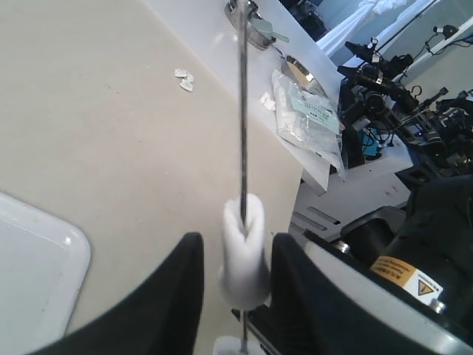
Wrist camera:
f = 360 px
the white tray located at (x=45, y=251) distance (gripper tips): 29.3 cm.
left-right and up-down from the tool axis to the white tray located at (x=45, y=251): 18.0 cm left; 12.9 cm down.
